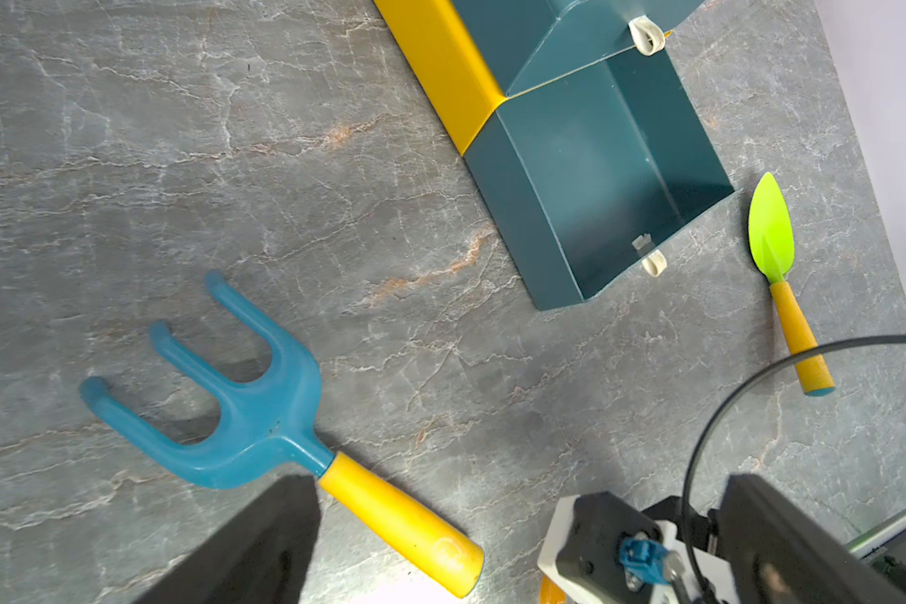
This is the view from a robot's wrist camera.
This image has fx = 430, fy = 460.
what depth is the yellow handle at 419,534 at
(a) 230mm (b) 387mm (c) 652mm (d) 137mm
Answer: a
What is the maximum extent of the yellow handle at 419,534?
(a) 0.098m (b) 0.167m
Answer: a
